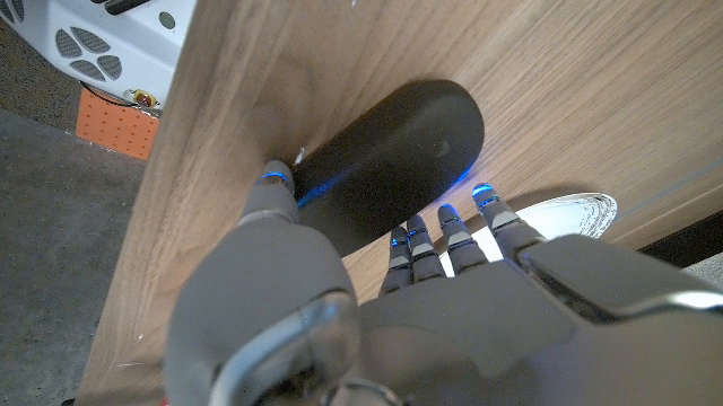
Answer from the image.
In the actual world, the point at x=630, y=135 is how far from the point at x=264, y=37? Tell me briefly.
Straight line: 287 mm.

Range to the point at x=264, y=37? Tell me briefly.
Looks like 104 mm.

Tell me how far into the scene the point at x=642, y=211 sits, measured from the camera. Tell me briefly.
Looks like 339 mm.

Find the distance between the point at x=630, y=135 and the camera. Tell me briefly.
Approximately 211 mm.

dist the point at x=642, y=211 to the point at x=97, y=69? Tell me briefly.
994 mm or so.

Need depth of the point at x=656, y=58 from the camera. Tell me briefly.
Roughly 158 mm.

